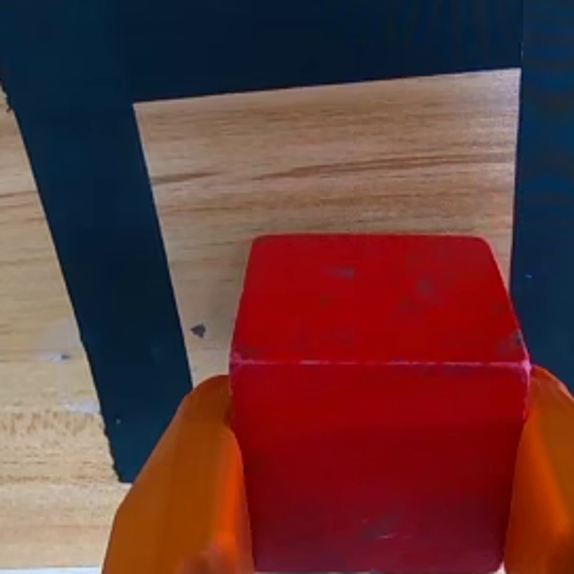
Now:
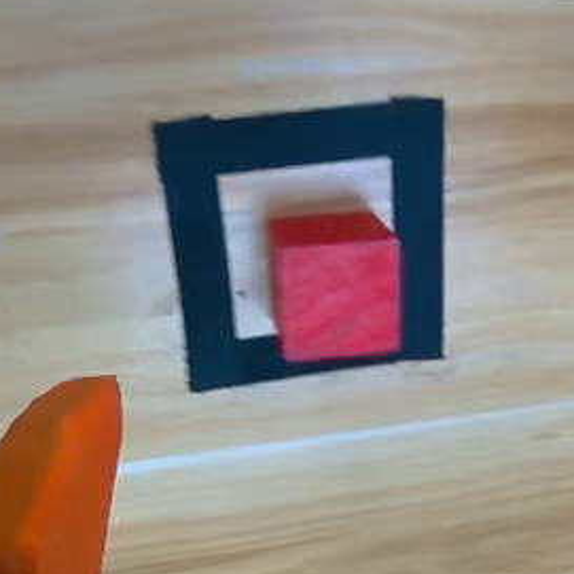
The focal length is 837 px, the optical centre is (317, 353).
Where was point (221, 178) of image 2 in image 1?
[143, 110]
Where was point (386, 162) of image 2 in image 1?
[509, 77]
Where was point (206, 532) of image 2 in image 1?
out of view
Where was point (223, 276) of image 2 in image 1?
[160, 297]
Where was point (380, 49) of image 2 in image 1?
out of view
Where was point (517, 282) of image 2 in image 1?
out of view
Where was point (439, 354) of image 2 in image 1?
out of view
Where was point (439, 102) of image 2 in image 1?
out of view
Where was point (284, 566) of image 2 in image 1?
out of view
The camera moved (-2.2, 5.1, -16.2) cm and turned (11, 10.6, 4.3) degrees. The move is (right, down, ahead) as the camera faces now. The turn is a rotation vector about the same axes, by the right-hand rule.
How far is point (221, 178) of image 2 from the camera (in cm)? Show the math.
Match in image 1: (143, 110)
Lens distortion: small
Corrected for the turn = (143, 110) rotated by (-11, -10.6, -4.3) degrees = (-30, 288)
Disparity in x = -30 - 221 = -251 px
Pixels from centre = -30 - 317 = -347 px
Depth = (focal length * move right - pixels from centre * move ahead) / disparity = (837 * (-2.2) - (-347) * (-16.2)) / (-251) = (-1841.4 - 5621.4) / (-251) = -7462.8 / (-251) = 29.7 cm
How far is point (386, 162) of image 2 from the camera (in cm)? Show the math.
Match in image 1: (509, 77)
Lens distortion: small
Corrected for the turn = (509, 77) rotated by (-11, -10.6, -4.3) degrees = (332, 244)
Disparity in y = 244 - 162 = 82 px
Pixels from centre = 244 - 353 = -109 px
Depth = (focal length * move down - pixels from centre * move ahead) / disparity = (837 * 5.1 - (-109) * (-16.2)) / 82 = (4268.7 - 1765.8) / 82 = 2502.9 / 82 = 30.5 cm
